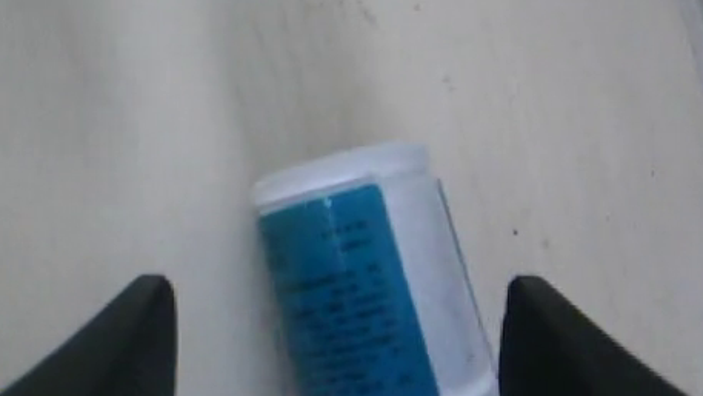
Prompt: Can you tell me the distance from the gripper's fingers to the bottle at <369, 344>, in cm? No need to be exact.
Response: The fingertips are 1 cm from the bottle at <369, 344>.

